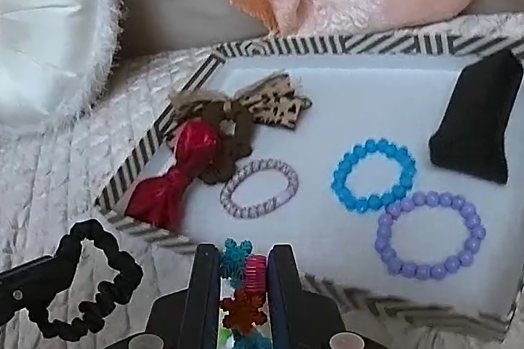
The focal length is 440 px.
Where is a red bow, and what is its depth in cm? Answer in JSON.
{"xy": [156, 199], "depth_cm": 35.5}
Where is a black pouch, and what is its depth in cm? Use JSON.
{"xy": [467, 144], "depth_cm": 25.7}
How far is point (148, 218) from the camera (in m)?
0.357
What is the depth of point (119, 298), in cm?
20.9
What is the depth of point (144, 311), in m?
0.309
